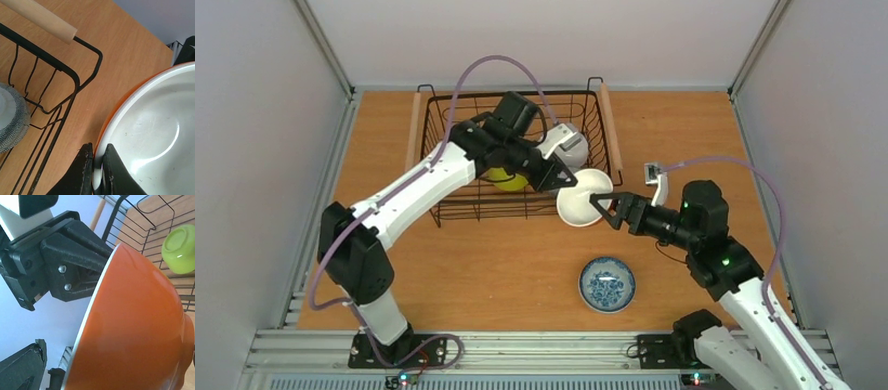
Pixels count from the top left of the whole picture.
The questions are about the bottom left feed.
* **depth at the orange bowl seen at (137, 331) (centimetres):** 7
